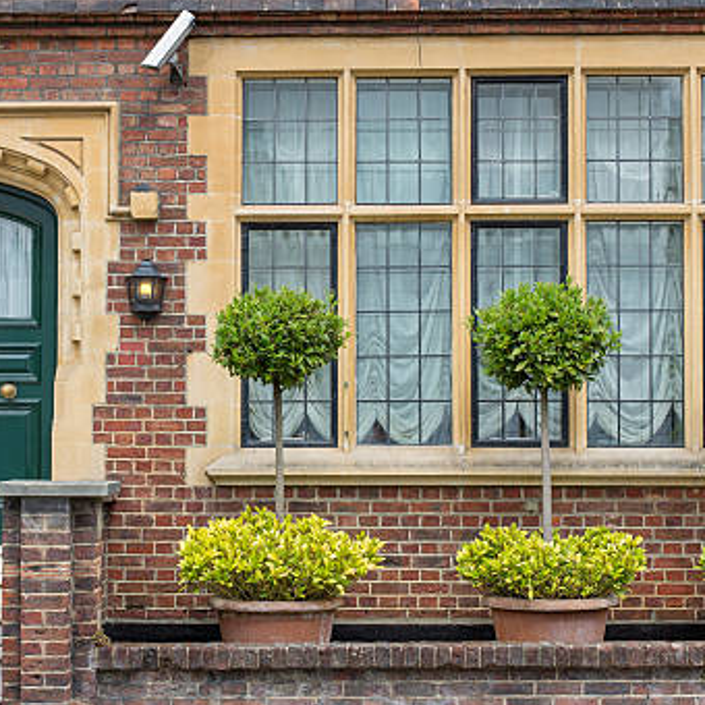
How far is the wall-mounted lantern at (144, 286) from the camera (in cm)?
1021.9
